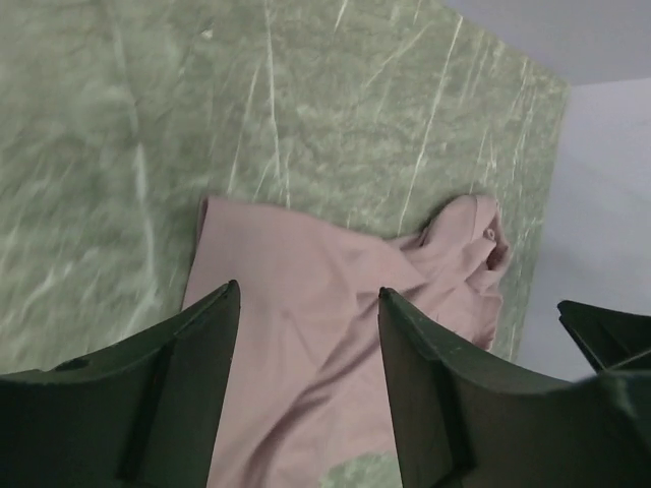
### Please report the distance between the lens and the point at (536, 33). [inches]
17.5 inches

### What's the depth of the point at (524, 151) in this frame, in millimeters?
563 millimeters

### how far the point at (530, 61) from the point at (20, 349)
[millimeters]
616 millimeters

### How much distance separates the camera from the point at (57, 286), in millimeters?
220 millimeters

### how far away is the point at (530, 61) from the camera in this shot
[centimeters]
52.3 centimeters

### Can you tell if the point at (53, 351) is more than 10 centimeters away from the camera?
yes

